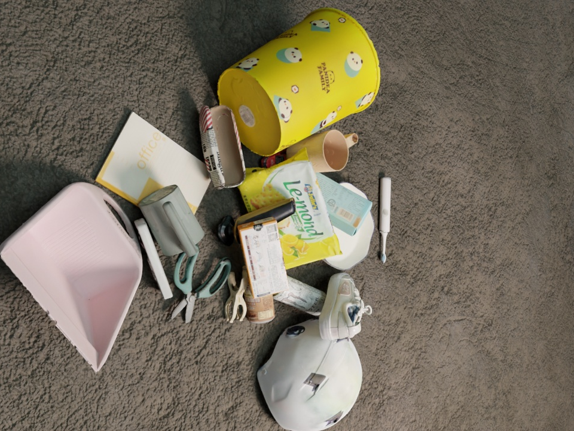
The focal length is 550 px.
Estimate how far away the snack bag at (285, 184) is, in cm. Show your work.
Endpoints: (272, 166), (307, 263)
Real size: about 21.5 cm
Apparent size = sqrt((307 - 272)^2 + (263 - 166)^2) = 103 px
Depth = focal length * real size / apparent size = 550 * 21.5 / 103 = 114.8 cm
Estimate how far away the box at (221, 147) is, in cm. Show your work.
Endpoints: (214, 106), (229, 188)
Real size: about 15.9 cm
Apparent size = sqrt((229 - 214)^2 + (188 - 106)^2) = 83 px
Depth = focal length * real size / apparent size = 550 * 15.9 / 83 = 105.4 cm
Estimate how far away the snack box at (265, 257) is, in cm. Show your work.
Endpoints: (257, 220), (272, 294)
Real size: about 14.7 cm
Apparent size = sqrt((272 - 257)^2 + (294 - 220)^2) = 76 px
Depth = focal length * real size / apparent size = 550 * 14.7 / 76 = 106.4 cm
